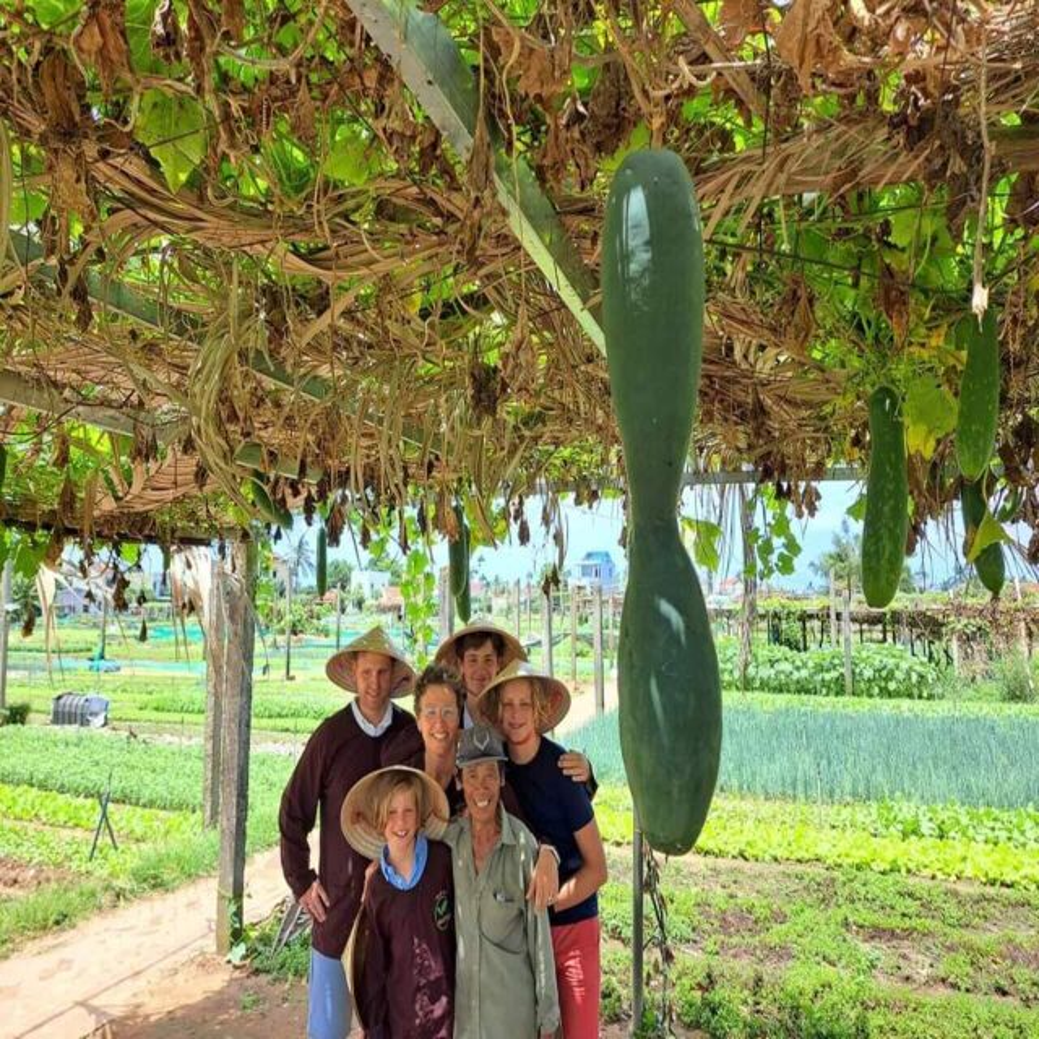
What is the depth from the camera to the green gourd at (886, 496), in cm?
147.1
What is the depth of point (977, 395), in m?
1.34
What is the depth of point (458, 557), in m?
3.61
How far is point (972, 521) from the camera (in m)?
1.88
